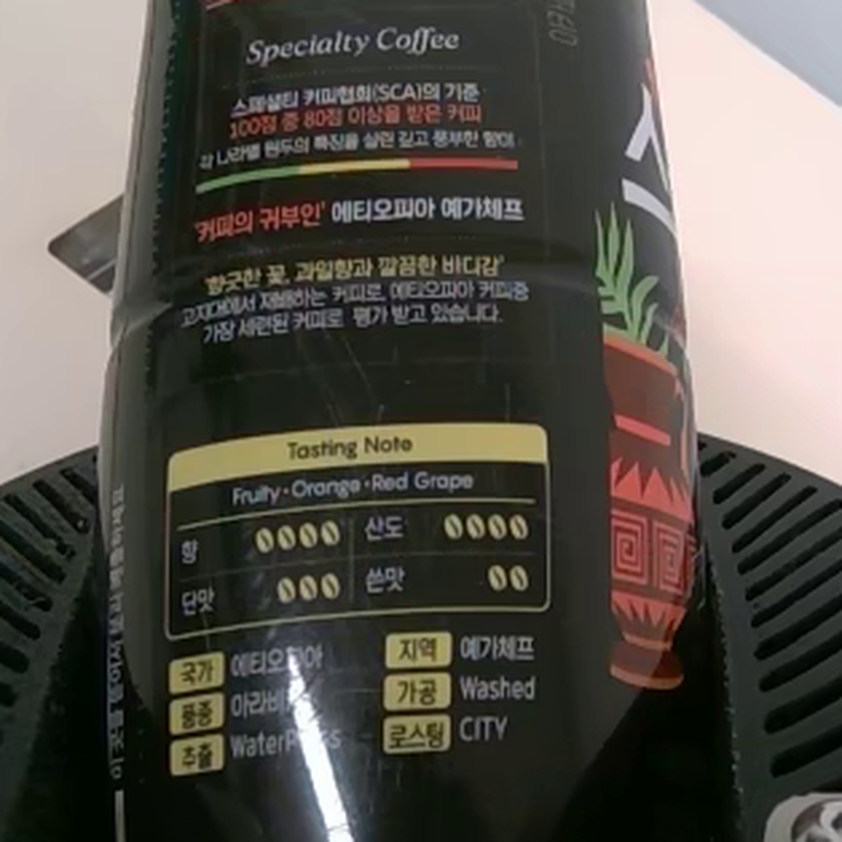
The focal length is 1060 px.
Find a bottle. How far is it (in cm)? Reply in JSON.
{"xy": [403, 416], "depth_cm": 8.7}
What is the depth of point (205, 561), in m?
0.09
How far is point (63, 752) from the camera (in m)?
0.09
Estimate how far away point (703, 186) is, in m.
0.32
